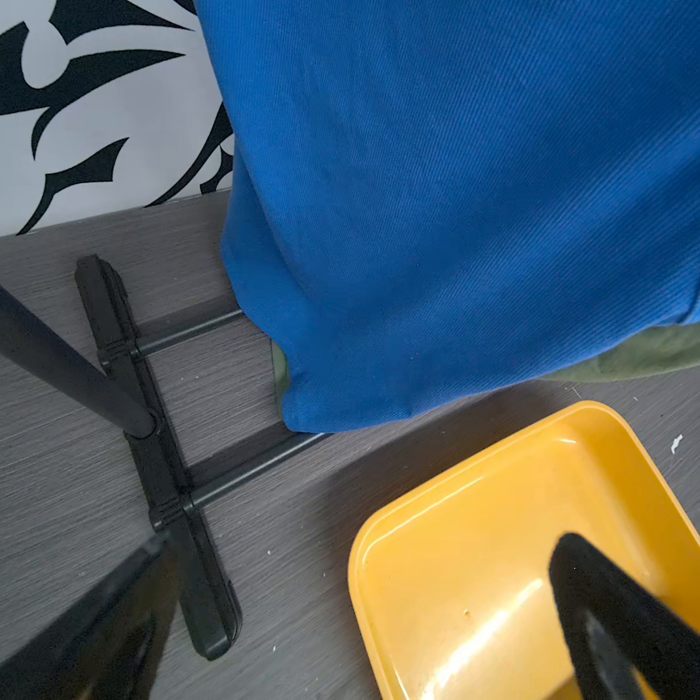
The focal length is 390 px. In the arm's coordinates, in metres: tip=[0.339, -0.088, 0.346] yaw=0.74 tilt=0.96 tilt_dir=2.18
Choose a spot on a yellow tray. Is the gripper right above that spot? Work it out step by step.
Yellow tray: at (450, 555)
Where the gripper would land: (297, 555)
Error right in the image ≈ 0.157 m
Error up in the image ≈ 0.000 m
Image right, in the arm's axes = (cos(yaw), sin(yaw)) = (cos(0.74), sin(0.74)) = (0.738, 0.674)
Image up, in the arm's axes = (-sin(yaw), cos(yaw)) = (-0.674, 0.738)
Move = error right × image right + error up × image up = 0.157 × (0.738, 0.674) + 0.000 × (-0.674, 0.738) = (0.116, 0.106) m
Goal = tip + move = (0.339, -0.088) + (0.116, 0.106) = (0.455, 0.018) m
Distance to move = √(0.116² + 0.106²) = 0.157 m
Lined up (within 0.02 m)? 0.157 ≥ 0.02, so no
